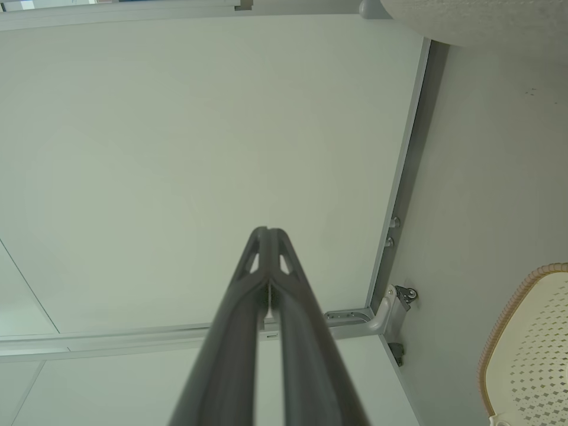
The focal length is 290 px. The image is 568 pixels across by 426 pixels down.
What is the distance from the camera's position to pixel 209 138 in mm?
729

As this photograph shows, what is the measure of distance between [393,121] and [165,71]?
57.8 centimetres

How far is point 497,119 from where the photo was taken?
61.2 cm

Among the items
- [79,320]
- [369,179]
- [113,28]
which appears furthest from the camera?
[79,320]

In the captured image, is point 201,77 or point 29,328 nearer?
point 201,77

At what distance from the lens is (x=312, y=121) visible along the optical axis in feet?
2.45

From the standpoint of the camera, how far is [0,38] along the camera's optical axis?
1.799ft

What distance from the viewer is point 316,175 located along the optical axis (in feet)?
2.72

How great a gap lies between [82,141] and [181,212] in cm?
31.2

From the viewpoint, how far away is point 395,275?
1.07m

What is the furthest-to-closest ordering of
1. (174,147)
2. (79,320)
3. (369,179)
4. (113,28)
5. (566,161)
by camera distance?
(79,320) → (369,179) → (174,147) → (113,28) → (566,161)

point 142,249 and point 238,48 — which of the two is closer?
point 238,48

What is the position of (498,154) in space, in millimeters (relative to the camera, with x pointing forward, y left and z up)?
(617, -434, 120)

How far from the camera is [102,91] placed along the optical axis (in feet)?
2.09

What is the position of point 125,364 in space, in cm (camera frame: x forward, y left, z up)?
(87.5, 50.8, -48.9)

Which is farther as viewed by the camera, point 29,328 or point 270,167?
point 29,328

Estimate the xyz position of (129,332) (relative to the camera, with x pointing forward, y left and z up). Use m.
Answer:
(1.040, 0.587, -0.454)

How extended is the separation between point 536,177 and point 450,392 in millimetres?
615

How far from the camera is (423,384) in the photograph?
936 mm

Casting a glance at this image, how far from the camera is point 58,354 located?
0.88 m

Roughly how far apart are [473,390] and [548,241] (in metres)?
0.43

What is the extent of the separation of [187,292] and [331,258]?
51.3cm

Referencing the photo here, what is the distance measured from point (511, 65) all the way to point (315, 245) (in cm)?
64.3
